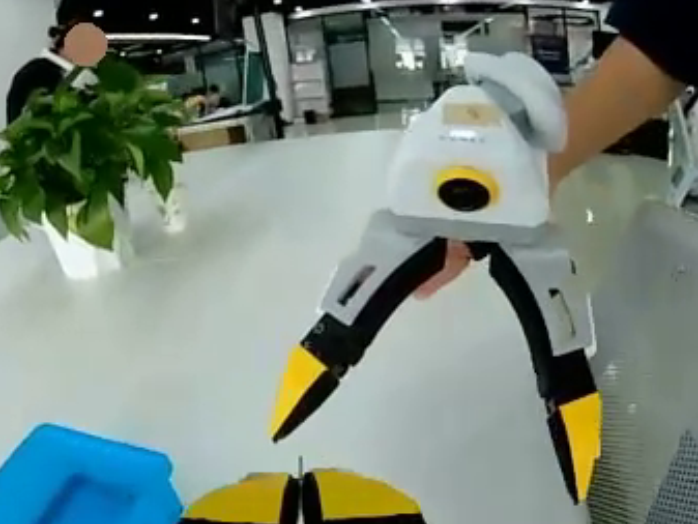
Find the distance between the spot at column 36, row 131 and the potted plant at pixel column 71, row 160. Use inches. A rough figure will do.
About 5 inches.

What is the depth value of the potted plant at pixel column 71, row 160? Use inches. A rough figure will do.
About 17 inches.

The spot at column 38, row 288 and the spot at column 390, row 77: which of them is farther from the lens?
The spot at column 390, row 77.

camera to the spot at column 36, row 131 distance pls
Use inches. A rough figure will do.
About 19 inches.

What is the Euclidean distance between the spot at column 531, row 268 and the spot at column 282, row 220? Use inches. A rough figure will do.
About 24 inches.

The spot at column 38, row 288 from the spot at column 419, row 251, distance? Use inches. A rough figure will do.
About 26 inches.

